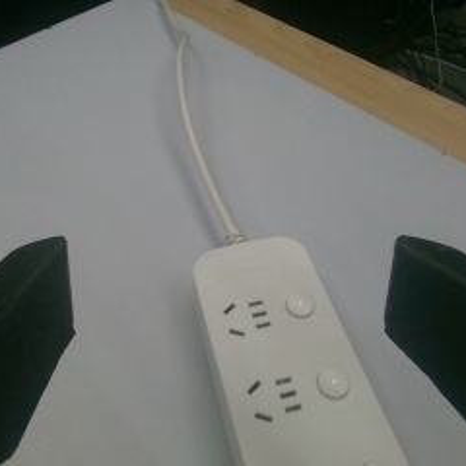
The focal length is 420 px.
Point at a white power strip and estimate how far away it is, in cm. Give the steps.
Location: (303, 414)
Opposite edges: (214, 381), (350, 347)
Size in the image = sqrt((350 - 214)^2 + (381 - 347)^2) = 140 px
Physical size ≈ 6.8 cm
Distance from the camera = focal length * physical size / size in the image = 420 * 6.8 / 140 = 20.4 cm
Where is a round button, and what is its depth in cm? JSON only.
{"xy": [331, 381], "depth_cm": 19.4}
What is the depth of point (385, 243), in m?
0.279
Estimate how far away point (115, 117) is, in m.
0.365
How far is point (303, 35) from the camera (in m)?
0.446
